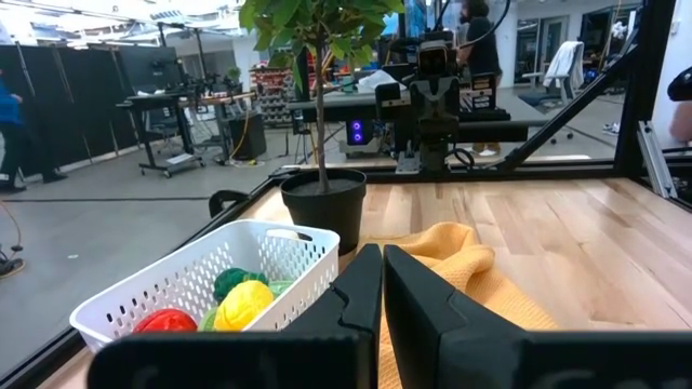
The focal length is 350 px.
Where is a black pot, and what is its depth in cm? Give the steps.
Position in the image: (330, 211)
Endpoints: (288, 207), (361, 213)
Size in the image = sqrt((361 - 288)**2 + (213 - 207)**2) = 73 px
Physical size ~ 10.4 cm
Distance from the camera = focal length * physical size / size in the image = 350 * 10.4 / 73 = 49.9 cm
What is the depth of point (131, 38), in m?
4.73
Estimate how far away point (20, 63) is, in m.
3.57
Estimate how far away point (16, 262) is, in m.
2.33
